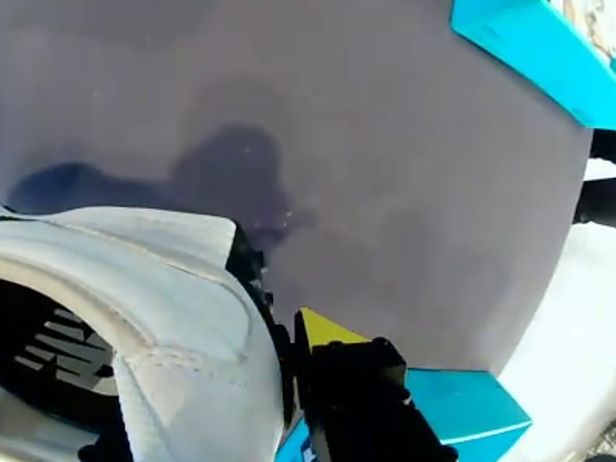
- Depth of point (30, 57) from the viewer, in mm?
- 215 millimetres
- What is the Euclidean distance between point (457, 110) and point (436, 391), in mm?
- 342 millimetres
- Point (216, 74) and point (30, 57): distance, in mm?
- 223 millimetres
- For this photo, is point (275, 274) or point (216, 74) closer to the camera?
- Point (216, 74)
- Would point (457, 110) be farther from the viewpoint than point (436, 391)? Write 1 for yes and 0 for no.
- 0
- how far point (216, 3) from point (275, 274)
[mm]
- 276 millimetres
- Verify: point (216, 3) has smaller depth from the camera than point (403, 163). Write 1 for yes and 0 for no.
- 1
